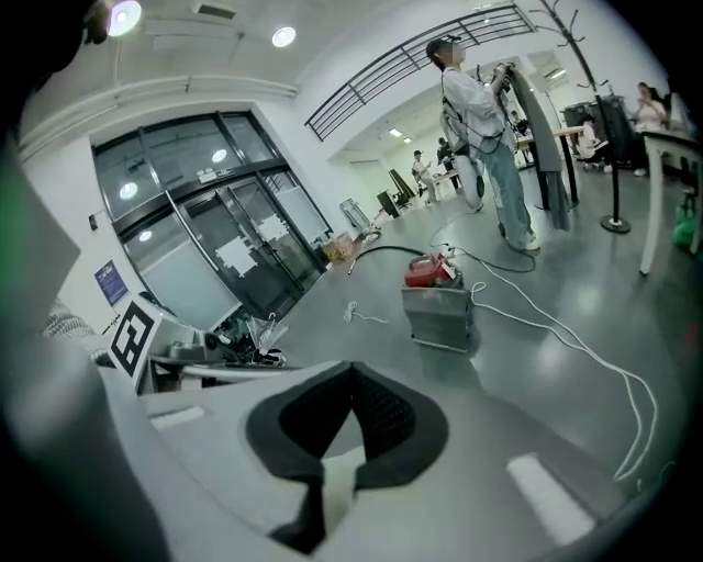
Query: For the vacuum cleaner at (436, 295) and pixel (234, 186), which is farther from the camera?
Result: pixel (234, 186)
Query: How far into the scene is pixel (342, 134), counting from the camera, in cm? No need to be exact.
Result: 354 cm
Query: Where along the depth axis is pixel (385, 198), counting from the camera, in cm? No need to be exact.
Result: 528 cm
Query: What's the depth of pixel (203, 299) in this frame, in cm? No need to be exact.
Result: 189 cm
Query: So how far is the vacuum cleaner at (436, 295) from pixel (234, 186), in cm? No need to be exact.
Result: 345 cm
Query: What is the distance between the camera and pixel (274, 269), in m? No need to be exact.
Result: 2.75 m
